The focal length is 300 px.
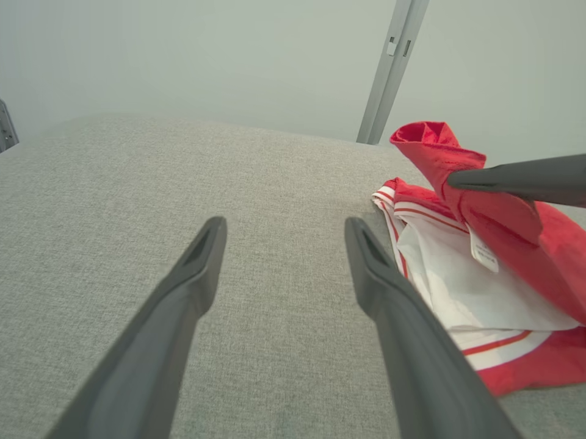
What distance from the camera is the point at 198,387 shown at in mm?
173

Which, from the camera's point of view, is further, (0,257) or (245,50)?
(245,50)

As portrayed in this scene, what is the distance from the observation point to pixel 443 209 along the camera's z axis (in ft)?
0.922

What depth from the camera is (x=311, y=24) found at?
654mm

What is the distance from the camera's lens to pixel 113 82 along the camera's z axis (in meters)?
0.722

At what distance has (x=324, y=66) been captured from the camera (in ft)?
2.321

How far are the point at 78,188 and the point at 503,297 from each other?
388 mm

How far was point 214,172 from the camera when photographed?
33.3 centimetres

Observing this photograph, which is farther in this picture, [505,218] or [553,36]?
[553,36]

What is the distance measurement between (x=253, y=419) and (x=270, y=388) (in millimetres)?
19

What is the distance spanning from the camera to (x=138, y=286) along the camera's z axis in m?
0.210

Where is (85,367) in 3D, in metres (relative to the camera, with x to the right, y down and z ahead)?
(-0.123, 0.088, 0.167)

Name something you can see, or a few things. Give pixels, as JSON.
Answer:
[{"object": "garment", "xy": [557, 269]}]

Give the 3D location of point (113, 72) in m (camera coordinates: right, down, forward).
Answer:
(-0.457, -0.375, 0.709)

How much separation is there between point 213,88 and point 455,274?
708 millimetres

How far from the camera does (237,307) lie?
21.2 cm

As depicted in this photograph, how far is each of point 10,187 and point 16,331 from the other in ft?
0.598

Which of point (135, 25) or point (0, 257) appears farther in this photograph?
point (135, 25)
